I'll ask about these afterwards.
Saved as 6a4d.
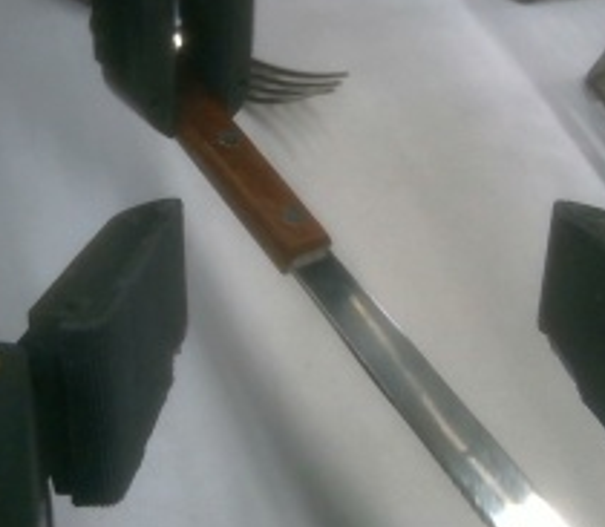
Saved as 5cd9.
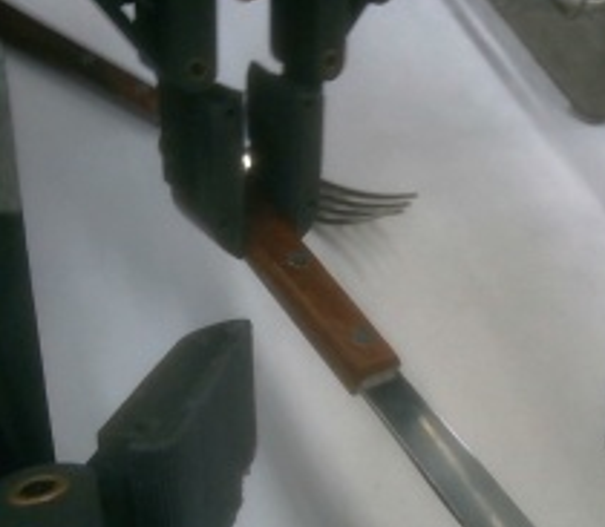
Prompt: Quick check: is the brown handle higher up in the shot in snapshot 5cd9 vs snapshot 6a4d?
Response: no

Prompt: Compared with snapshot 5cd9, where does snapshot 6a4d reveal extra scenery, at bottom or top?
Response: bottom

